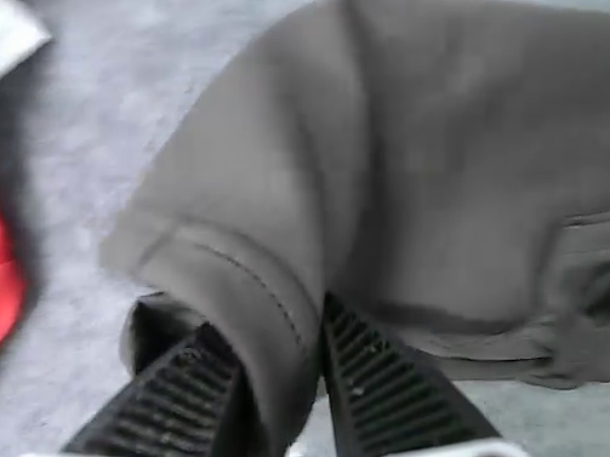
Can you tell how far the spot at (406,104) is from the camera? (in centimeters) 19.7 cm
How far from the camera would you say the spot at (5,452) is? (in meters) 0.249 m
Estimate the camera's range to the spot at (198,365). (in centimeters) 9.8 cm
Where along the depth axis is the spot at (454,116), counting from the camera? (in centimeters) 19.8 cm
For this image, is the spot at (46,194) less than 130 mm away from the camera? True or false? False
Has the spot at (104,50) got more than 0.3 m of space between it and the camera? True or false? False
